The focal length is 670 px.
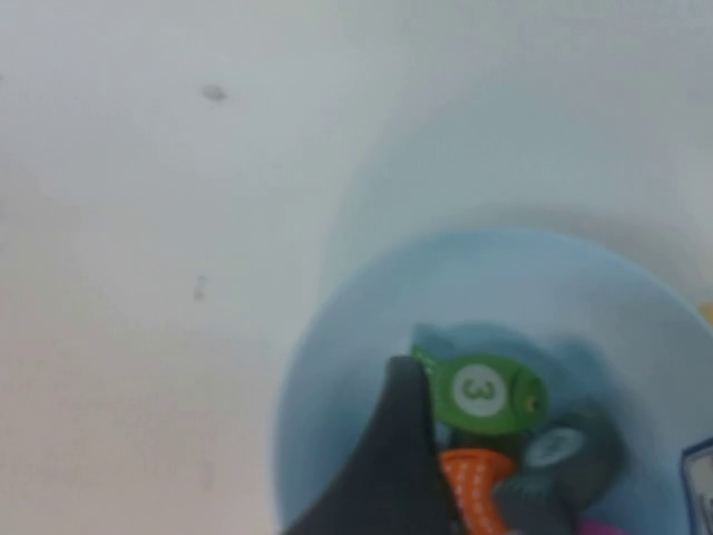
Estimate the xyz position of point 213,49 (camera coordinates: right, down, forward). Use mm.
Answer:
(-54, -91, 273)

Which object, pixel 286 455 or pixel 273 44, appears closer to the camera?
pixel 286 455

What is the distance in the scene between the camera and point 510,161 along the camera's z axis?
0.828 ft

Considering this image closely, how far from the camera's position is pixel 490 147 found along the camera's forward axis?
255 mm

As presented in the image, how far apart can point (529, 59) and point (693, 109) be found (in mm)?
65

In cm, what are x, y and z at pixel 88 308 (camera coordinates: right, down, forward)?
(-9.1, 1.2, 23.8)

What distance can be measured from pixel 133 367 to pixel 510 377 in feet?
0.41

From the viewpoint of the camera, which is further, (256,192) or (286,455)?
(256,192)

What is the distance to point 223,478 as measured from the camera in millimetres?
217

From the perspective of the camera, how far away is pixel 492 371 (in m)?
0.21

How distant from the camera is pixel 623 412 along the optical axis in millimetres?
211

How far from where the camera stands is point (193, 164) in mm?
255

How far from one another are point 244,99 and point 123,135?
0.05m

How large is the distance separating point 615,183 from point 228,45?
6.29 inches

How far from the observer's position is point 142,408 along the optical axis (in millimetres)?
226

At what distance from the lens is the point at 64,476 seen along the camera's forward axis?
21.8 centimetres
